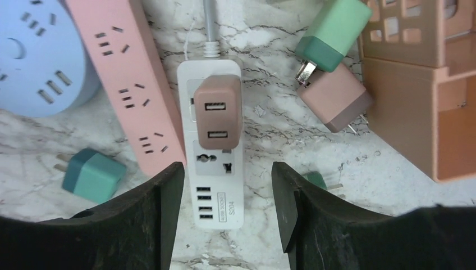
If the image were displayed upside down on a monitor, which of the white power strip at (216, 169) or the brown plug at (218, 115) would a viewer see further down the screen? the brown plug
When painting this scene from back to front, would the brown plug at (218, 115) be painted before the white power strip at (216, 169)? no
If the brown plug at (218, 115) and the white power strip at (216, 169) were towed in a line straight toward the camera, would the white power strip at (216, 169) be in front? no
